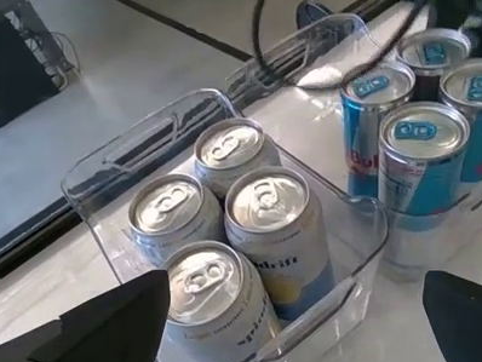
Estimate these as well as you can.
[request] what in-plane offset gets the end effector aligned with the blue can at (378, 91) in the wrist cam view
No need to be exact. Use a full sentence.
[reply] The move is 7 centimetres to the right and 5 centimetres up.
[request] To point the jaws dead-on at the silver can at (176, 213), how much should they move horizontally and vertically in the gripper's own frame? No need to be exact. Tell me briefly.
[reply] Go 7 centimetres to the left and 3 centimetres down.
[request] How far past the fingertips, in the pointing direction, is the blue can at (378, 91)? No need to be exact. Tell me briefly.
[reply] Roughly 19 centimetres ahead of the tips.
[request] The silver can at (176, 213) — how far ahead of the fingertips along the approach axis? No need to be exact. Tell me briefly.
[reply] Looks like 16 centimetres.
